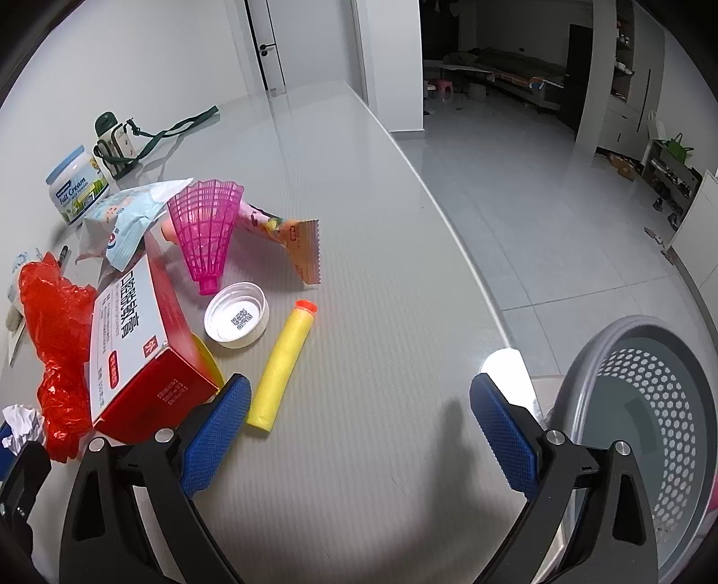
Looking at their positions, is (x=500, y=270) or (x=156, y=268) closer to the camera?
(x=156, y=268)

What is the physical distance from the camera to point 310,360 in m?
0.137

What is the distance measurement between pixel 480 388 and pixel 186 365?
113 millimetres

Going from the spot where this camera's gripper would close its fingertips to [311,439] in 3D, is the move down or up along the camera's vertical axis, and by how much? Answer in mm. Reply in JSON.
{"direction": "down", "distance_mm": 24}

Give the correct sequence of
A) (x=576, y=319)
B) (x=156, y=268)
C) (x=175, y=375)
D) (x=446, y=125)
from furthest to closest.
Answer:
(x=446, y=125), (x=576, y=319), (x=156, y=268), (x=175, y=375)

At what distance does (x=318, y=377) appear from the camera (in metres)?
0.132

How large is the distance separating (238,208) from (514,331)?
102.8 centimetres

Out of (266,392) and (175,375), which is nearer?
(175,375)

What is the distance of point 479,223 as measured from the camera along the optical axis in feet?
4.183

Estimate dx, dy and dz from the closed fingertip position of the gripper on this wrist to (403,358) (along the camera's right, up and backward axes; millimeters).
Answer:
(20, 11, -4)

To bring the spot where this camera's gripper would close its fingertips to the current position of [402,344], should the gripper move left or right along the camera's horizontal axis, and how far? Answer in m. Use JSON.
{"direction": "right", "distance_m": 0.020}

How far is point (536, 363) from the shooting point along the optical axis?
84.3 cm

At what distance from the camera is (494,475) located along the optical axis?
0.312ft

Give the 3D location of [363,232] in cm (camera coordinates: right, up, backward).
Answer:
(0.2, 5.2, -18.9)

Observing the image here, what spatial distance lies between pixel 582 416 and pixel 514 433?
0.101 m

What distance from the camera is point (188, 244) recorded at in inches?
5.64

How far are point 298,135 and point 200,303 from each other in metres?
0.286

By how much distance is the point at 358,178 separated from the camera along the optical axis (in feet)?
0.771

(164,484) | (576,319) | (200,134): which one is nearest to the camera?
(164,484)

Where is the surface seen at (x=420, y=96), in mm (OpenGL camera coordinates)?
(467, 1623, -1640)

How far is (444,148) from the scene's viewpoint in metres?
1.794

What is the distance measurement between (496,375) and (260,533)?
137mm

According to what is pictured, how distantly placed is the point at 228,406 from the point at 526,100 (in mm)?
4897

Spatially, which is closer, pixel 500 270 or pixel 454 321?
pixel 454 321

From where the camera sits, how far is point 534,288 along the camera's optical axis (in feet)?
3.360

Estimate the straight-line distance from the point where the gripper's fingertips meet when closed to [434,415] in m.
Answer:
0.038

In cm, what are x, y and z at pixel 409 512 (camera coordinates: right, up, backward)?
(2.1, -8.7, -9.1)
